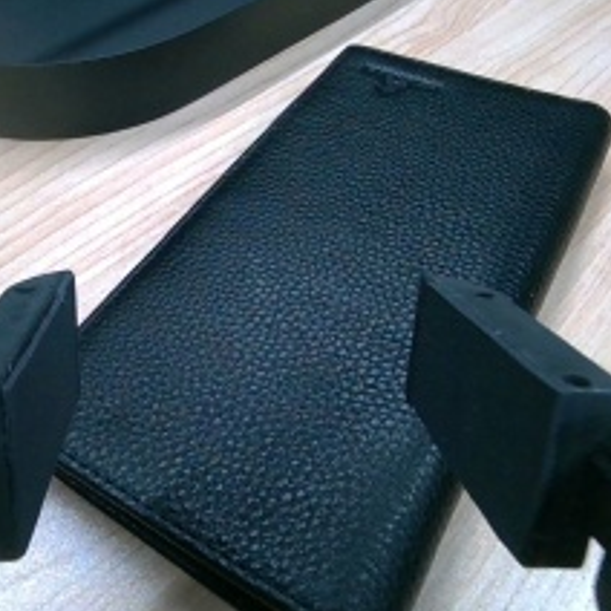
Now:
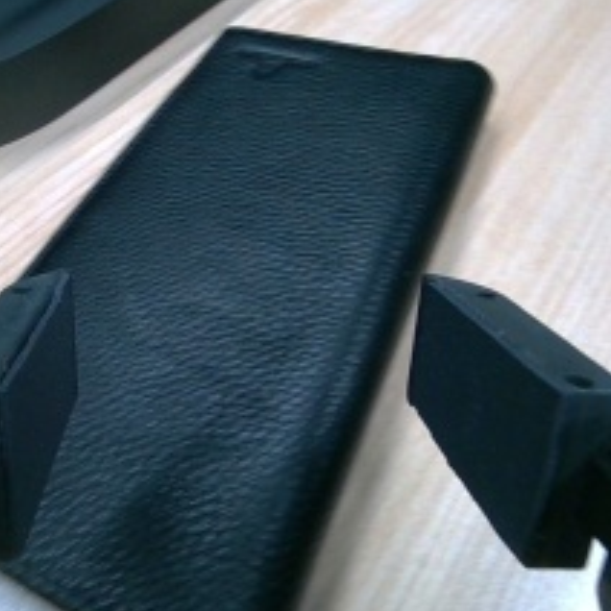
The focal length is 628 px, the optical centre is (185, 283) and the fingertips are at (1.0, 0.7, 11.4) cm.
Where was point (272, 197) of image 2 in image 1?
[396, 206]
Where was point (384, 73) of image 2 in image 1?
[507, 105]
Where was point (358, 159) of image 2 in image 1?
[482, 183]
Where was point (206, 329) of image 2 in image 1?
[336, 321]
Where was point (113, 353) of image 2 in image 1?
[244, 331]
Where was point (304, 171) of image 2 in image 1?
[428, 187]
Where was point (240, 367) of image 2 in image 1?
[368, 359]
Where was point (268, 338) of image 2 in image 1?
[396, 336]
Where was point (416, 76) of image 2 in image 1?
[538, 111]
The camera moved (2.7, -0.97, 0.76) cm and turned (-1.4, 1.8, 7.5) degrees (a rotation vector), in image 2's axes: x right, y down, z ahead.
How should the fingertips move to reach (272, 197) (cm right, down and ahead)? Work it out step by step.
Match in image 1: (396, 206)
Lens distortion: small
Without the rotation = (396, 206) rotated by (1.4, -1.8, -7.5) degrees = (362, 166)
Parallax in x = 362 − 272 = 90 px
Pixels from centre = 362 − 185 = 177 px
Depth = (focal length × move right − pixels from centre × move ahead) ÷ parallax = (628 × 2.7 − 177 × 0.76) ÷ 90 = (1695.6 − 134.52) ÷ 90 = 1561.08 ÷ 90 = 17.3 cm
Right of the camera = (x − centre x) × depth ÷ focal length = (272 − 185) × 17.3 ÷ 628 = 2.4 cm
Down from the camera = (y − centre y) × depth ÷ focal length = (197 − 283) × 17.3 ÷ 628 = -2.4 cm
From the fingertips = (right, down, depth) − fingertips = (2.4, -2.4, 17.3) − (1.0, 0.7, 11.4) = (1.4, -3.1, 5.9) cm
If I closed now, would that point be between the fingertips? no
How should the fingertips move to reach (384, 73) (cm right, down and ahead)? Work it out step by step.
Match in image 1: (507, 105)
Lens distortion: small
Without the rotation = (507, 105) rotated by (1.4, -1.8, -7.5) degrees = (458, 52)
Parallax in x = 458 − 384 = 74 px
Pixels from centre = 458 − 185 = 273 px
Depth = (focal length × move right − pixels from centre × move ahead) ÷ parallax = (628 × 2.7 − 273 × 0.76) ÷ 74 = (1695.6 − 207.48) ÷ 74 = 1488.12 ÷ 74 = 20.1 cm
Right of the camera = (x − centre x) × depth ÷ focal length = (384 − 185) × 20.1 ÷ 628 = 6.4 cm
Down from the camera = (y − centre y) × depth ÷ focal length = (73 − 283) × 20.1 ÷ 628 = -6.7 cm
From the fingertips = (right, down, depth) − fingertips = (6.4, -6.7, 20.1) − (1.0, 0.7, 11.4) = (5.4, -7.4, 8.7) cm
If I closed now, would that point be between the fingertips? no
